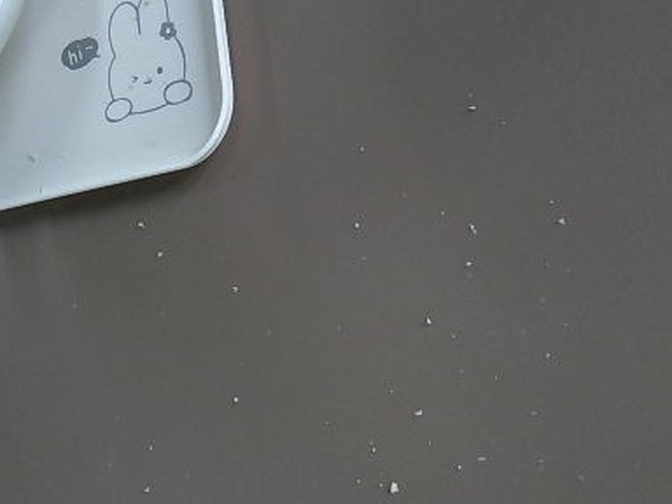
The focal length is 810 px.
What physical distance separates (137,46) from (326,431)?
223 millimetres

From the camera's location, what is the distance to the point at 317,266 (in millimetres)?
379

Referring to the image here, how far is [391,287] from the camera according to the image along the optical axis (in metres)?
0.362

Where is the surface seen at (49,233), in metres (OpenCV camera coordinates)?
(-0.166, -0.011, 0.460)

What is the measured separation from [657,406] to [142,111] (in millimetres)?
282

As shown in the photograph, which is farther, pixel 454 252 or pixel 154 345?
pixel 154 345

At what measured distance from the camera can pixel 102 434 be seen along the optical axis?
0.444 metres

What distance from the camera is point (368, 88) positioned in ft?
1.197

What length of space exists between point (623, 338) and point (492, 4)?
144mm

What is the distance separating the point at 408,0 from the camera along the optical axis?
35.5 cm

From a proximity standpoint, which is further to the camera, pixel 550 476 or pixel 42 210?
pixel 42 210

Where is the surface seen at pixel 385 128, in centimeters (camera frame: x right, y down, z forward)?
(2.2, -5.5, 36.1)

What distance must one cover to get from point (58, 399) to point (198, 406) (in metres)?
0.101

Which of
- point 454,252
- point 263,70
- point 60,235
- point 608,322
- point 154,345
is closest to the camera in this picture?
point 608,322

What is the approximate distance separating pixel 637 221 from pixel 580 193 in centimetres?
2.4

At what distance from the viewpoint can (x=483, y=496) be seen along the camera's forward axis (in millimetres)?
344

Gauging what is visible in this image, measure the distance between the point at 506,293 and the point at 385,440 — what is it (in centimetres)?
8.6

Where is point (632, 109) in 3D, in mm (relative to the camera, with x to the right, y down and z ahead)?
(112, -54, 314)

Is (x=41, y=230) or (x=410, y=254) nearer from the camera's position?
(x=410, y=254)

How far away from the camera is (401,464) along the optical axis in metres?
0.361

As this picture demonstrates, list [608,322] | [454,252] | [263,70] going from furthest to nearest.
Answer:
[263,70], [454,252], [608,322]

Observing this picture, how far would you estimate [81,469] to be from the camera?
1.482 ft

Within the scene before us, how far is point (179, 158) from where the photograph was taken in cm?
41.2
